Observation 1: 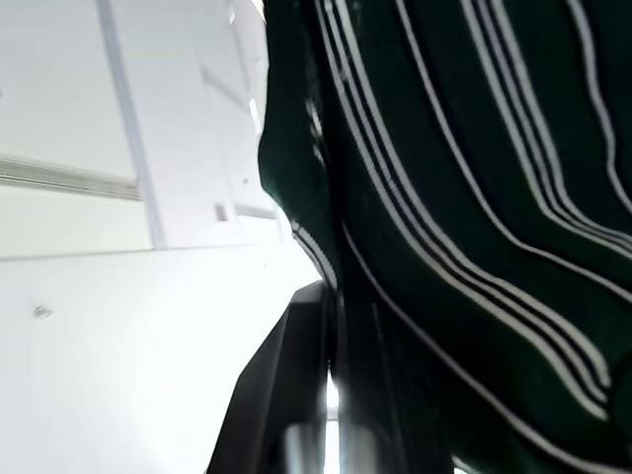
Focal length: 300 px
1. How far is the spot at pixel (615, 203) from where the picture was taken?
8.7 cm
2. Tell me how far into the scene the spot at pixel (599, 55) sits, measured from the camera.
8.4 cm
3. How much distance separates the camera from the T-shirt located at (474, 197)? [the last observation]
9.2 cm
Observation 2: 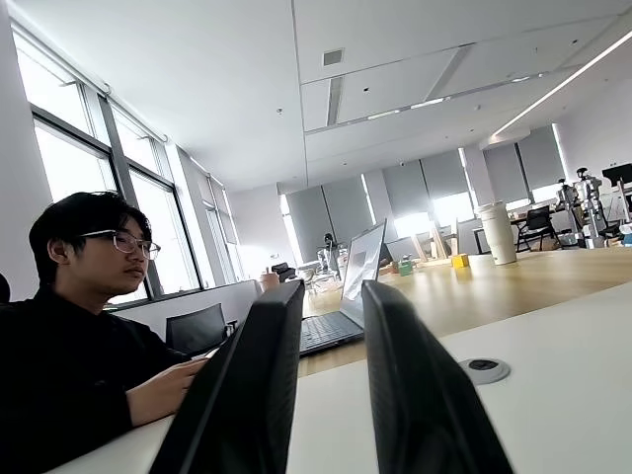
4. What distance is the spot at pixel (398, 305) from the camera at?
7.4 cm
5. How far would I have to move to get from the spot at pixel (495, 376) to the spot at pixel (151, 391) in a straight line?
45.9 cm
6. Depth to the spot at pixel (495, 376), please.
28.3 cm
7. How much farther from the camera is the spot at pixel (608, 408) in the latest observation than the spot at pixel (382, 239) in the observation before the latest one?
10.9 cm
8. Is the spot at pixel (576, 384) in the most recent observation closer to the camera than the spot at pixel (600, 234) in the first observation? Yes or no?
No
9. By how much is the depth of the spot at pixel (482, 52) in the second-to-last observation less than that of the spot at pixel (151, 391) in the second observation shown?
36.2 cm
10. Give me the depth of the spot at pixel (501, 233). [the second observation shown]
96.2 cm
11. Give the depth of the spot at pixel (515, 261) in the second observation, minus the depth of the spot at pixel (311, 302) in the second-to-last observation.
86.4 cm
